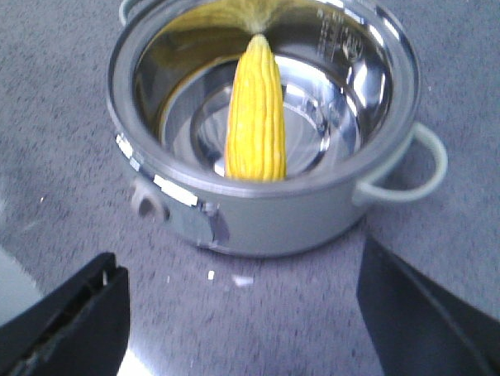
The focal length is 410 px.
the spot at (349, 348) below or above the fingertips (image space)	below
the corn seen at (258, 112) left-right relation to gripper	right
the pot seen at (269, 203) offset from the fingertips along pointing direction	6 inches
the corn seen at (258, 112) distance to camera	13 inches
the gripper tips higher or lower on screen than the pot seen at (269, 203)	lower
